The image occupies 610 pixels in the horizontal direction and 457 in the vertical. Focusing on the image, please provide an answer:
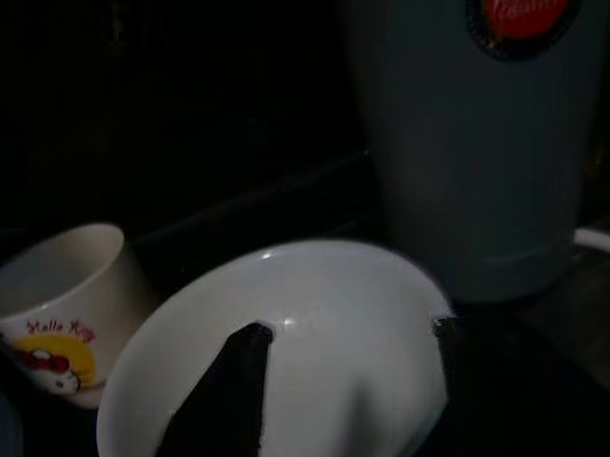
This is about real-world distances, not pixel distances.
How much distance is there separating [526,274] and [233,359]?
7.81 inches

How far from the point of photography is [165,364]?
8.86 inches

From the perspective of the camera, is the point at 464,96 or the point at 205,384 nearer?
the point at 205,384

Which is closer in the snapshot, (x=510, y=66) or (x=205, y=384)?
(x=205, y=384)

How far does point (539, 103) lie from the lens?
7.45 inches

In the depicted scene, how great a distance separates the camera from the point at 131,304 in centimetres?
24.3

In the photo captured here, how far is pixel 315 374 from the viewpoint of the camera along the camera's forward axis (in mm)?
229

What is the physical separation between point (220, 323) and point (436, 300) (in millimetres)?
112

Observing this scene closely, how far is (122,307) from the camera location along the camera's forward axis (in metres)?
0.238

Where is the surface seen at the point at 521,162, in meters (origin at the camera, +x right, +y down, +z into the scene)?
(0.098, -0.030, 0.205)

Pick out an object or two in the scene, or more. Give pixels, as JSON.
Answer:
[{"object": "white bowl", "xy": [295, 372]}]

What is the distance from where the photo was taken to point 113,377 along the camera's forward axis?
0.679 feet

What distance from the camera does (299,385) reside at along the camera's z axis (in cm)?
22.7

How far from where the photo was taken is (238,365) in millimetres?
87

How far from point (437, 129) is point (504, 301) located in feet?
0.350

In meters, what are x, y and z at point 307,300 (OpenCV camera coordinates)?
(0.001, 0.038, 0.242)

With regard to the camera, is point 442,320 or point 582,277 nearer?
point 442,320

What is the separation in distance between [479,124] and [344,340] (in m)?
0.120
